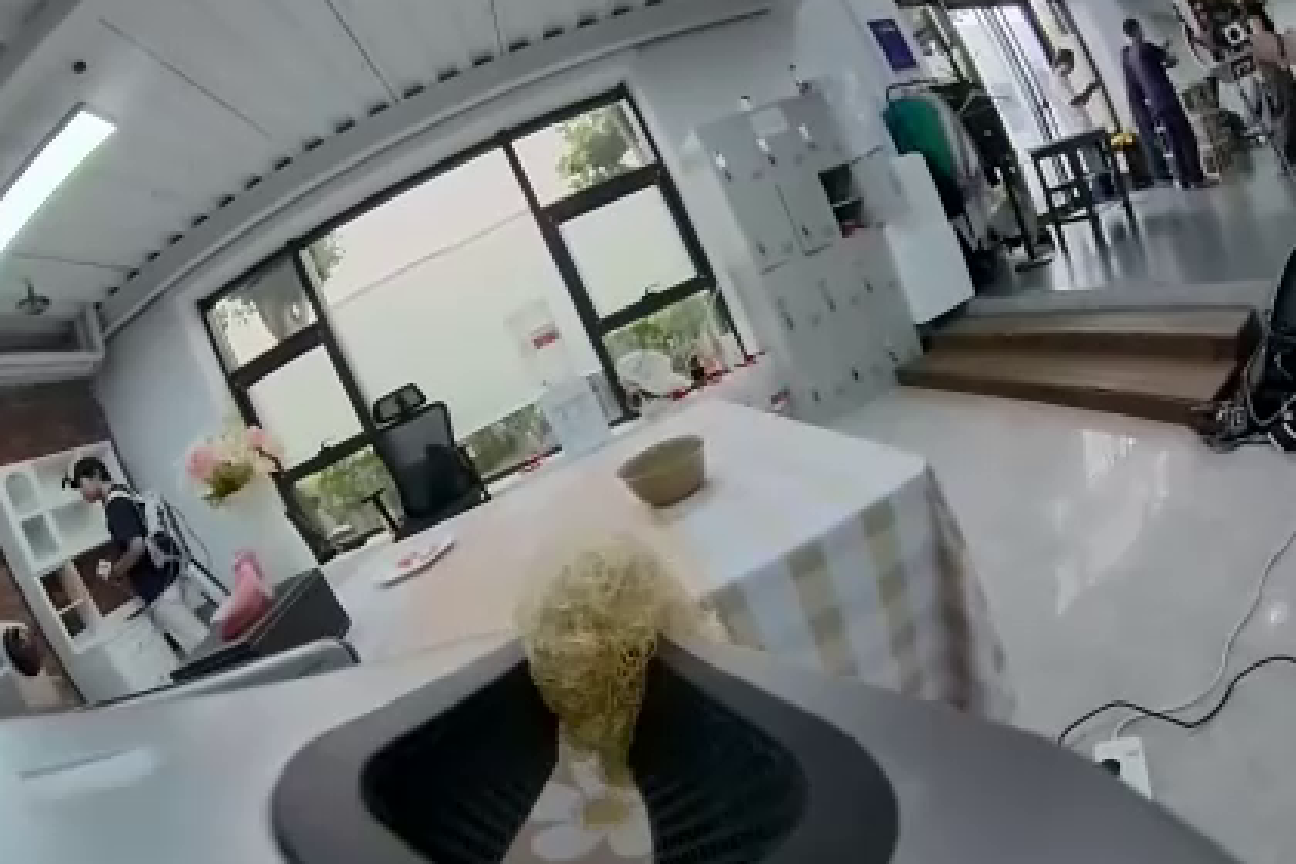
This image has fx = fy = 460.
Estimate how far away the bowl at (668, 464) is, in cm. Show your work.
Actual size ≈ 9.5 cm
Opposite edges: (629, 492), (704, 454)
Size in the image = sqrt((704 - 629)^2 + (492 - 454)^2) = 84 px
Distance = focal length * actual size / size in the image = 460 * 9.5 / 84 = 52.0 cm
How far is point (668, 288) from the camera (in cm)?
311.6
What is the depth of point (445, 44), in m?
2.179
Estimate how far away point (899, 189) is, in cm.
226.7
